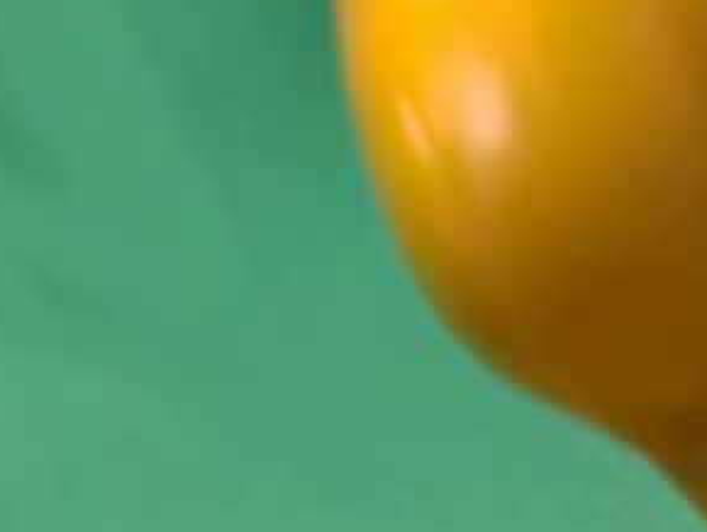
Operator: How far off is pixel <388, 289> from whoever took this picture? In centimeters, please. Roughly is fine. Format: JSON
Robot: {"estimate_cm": 29}
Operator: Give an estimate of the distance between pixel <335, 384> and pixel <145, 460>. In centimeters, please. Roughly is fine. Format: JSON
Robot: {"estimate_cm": 4}
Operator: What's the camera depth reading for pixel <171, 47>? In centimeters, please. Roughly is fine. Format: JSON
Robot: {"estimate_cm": 28}
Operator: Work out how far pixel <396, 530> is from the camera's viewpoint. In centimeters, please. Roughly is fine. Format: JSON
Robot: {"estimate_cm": 30}
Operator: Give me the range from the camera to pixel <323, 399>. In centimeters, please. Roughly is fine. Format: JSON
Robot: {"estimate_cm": 30}
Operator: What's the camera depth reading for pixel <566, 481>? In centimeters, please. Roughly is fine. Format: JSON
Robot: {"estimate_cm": 30}
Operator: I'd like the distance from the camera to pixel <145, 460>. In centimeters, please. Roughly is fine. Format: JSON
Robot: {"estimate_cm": 30}
